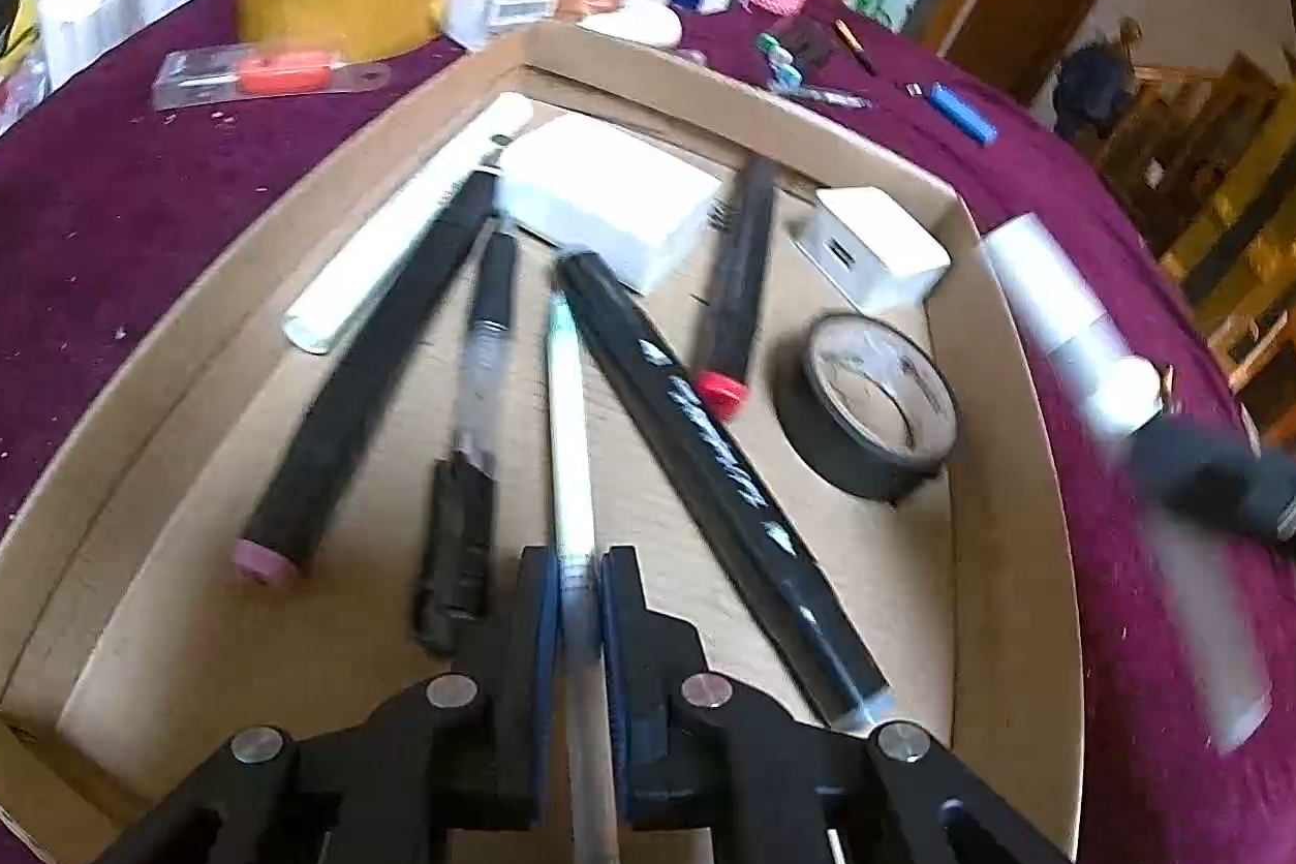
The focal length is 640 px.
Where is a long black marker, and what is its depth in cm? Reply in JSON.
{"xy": [718, 489], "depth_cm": 13.7}
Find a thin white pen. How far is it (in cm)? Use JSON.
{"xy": [574, 448], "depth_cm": 14.6}
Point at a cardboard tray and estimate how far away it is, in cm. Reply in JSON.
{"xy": [98, 427], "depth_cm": 9.8}
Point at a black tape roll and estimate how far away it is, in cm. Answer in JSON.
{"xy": [878, 406], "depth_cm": 18.7}
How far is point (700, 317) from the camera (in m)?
0.193
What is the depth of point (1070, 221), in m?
0.427
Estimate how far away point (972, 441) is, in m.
0.174
